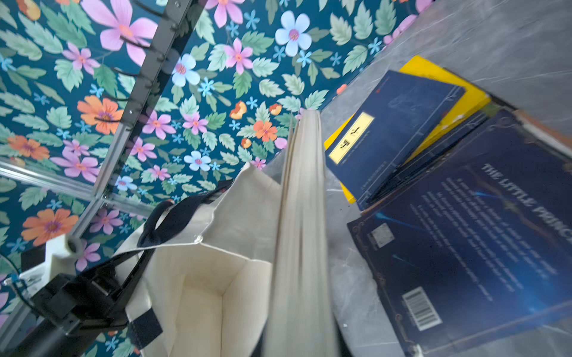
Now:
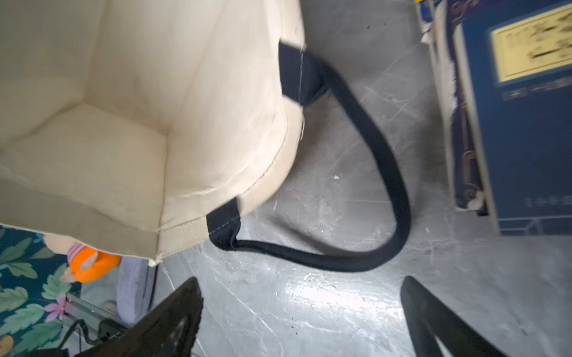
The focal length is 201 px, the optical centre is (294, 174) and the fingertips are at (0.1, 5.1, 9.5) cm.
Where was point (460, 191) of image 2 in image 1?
[404, 346]
